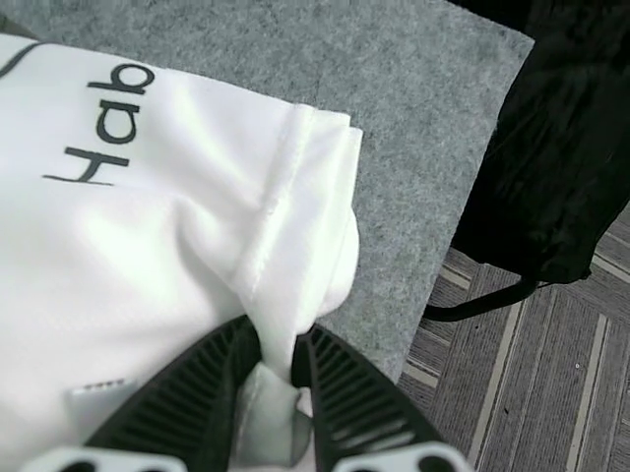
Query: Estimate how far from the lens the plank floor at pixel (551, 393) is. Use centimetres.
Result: 111.9 centimeters
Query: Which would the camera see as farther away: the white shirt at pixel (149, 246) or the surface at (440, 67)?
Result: The surface at (440, 67)
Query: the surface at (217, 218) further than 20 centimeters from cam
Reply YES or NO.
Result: NO
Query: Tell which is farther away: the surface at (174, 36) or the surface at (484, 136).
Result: The surface at (484, 136)
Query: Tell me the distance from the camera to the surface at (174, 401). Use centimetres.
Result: 8.7 centimeters
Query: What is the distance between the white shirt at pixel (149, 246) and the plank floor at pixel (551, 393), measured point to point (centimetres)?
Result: 124.3 centimeters
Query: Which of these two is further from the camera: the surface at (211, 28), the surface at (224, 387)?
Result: The surface at (211, 28)
